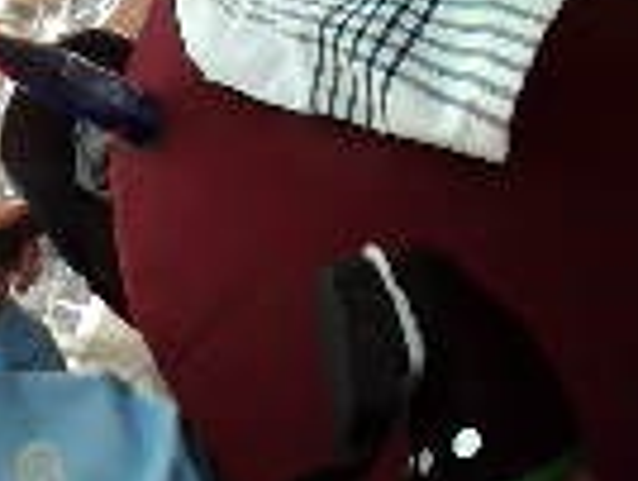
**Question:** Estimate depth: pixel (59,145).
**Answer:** ~59.9cm.

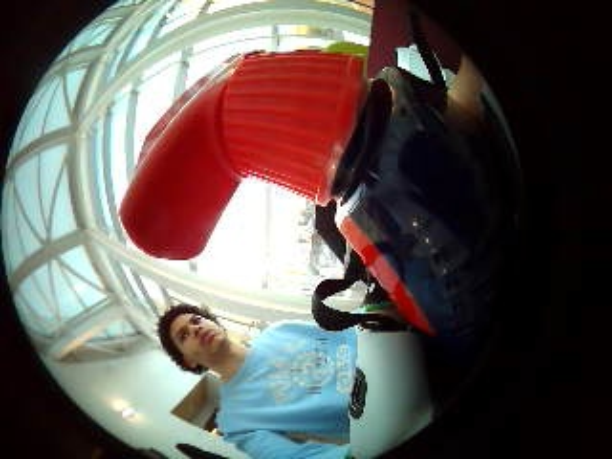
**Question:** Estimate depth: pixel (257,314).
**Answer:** ~129.0cm.

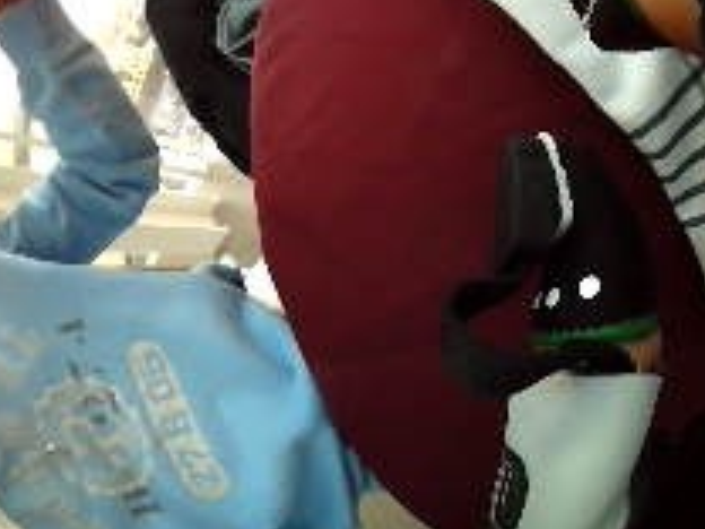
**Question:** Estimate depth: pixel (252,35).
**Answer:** ~32.4cm.

